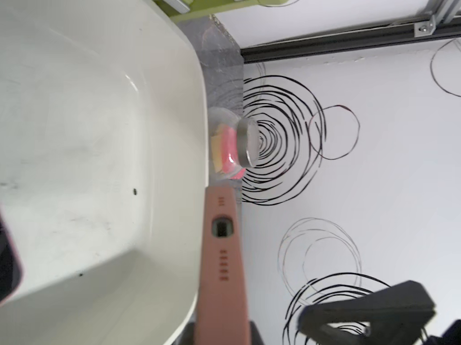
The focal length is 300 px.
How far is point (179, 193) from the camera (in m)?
0.350
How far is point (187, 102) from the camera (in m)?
0.338
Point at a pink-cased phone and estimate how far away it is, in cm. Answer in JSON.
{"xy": [223, 337], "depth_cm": 6.9}
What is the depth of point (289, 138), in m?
0.747
